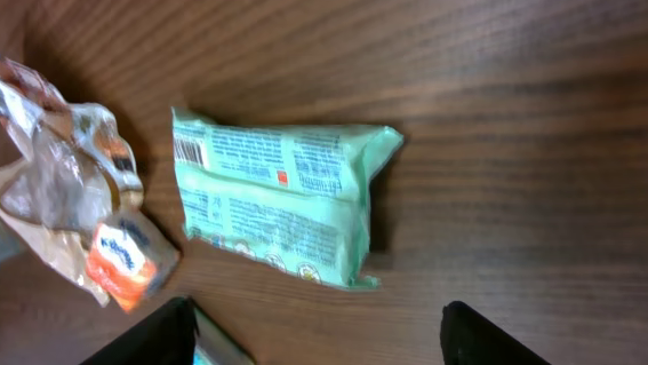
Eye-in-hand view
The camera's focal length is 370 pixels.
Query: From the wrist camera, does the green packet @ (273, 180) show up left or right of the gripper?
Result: Left
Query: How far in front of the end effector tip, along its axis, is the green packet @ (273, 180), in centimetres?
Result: 7.9 cm
